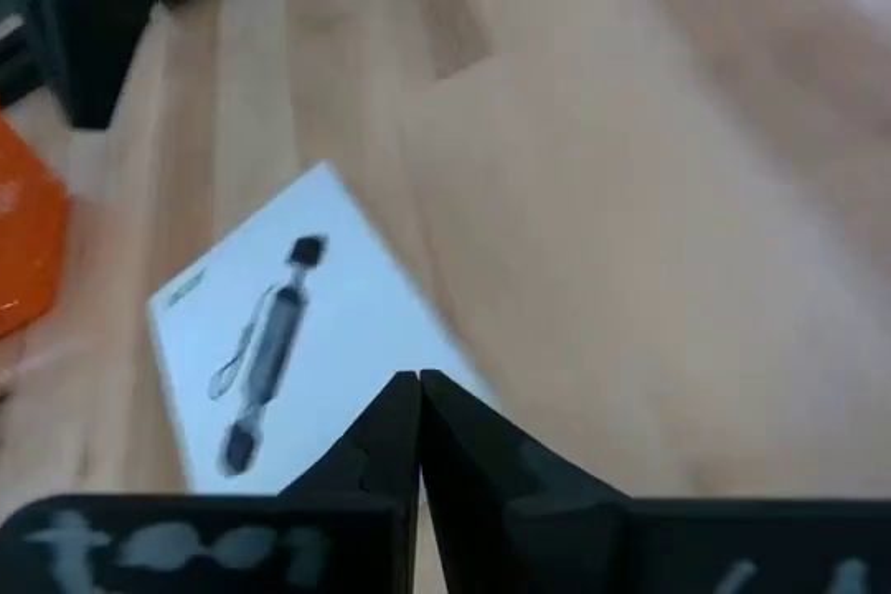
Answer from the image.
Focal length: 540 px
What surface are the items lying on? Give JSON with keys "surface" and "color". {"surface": "wood tabletop or wood-look surface", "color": "light brown"}
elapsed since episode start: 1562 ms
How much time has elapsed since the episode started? 1562 ms
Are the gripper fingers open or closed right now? They look closed, with the tips touching.
Given the gripper's current pointing direction, how far ahead of the fingertips is the white card @ <287, 357>, in m? Digits only. 0.043
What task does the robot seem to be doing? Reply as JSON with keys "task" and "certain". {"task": "possibly reaching for or moving over the white card with a printed picture", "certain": false}
